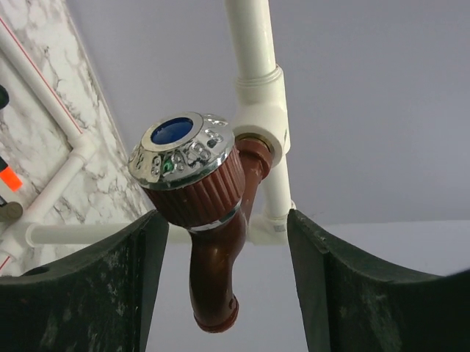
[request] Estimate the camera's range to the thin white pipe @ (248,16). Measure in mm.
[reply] 149
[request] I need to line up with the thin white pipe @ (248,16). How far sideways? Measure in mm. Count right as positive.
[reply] 12
